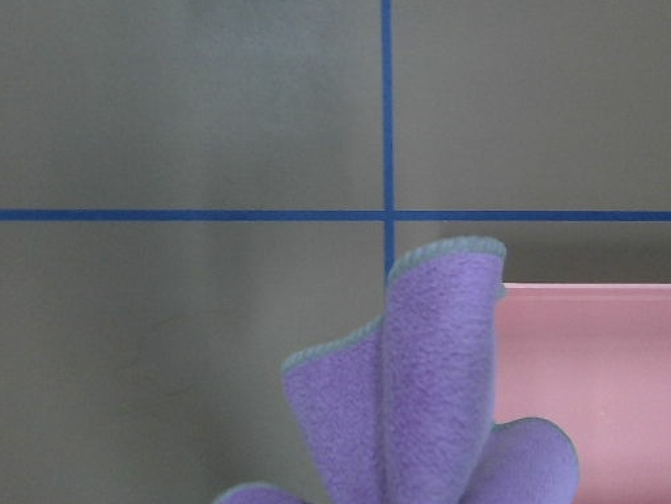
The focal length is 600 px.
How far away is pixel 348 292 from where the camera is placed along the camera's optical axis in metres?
0.57

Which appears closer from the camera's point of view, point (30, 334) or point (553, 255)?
point (30, 334)

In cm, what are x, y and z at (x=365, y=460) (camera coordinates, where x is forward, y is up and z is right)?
(17.5, -6.0, 0.9)

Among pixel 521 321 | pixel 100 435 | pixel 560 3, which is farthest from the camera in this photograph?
pixel 560 3

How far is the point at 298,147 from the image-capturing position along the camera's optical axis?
1.910 ft

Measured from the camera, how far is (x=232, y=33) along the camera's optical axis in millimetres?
585

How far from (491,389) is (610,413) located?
0.48 m

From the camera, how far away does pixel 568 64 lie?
61.8 cm

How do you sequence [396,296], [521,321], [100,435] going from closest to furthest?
[396,296] → [100,435] → [521,321]

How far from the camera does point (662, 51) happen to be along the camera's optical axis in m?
0.63

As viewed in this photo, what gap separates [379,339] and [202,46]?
18.85 inches

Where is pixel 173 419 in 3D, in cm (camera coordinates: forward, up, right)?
(54.8, -14.9, -14.4)

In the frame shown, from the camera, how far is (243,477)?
1.801 feet

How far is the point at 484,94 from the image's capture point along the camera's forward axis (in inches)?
23.86

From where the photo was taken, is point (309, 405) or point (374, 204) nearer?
point (309, 405)

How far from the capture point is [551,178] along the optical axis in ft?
1.99

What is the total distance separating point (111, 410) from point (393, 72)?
0.41 metres

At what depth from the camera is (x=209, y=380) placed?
55.4 centimetres

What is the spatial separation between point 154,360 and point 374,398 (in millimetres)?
414

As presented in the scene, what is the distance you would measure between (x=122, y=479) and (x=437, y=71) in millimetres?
482

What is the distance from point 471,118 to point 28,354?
46.7 cm

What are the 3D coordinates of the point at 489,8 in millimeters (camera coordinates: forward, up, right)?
(615, 251, 159)

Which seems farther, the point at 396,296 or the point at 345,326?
the point at 345,326
